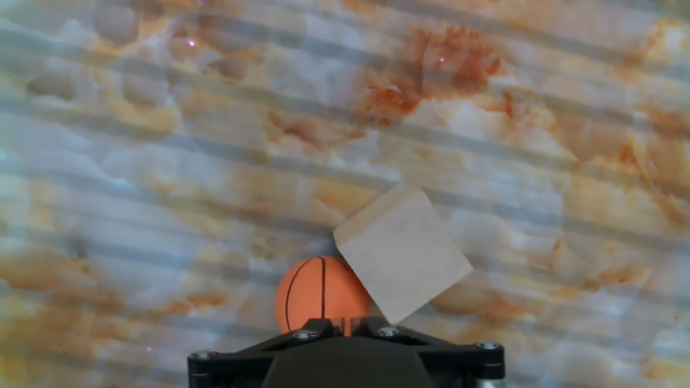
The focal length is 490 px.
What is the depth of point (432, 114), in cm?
33.4
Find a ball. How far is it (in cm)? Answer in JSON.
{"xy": [321, 292], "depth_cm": 28.7}
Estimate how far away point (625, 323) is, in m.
0.36
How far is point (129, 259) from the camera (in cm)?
32.9
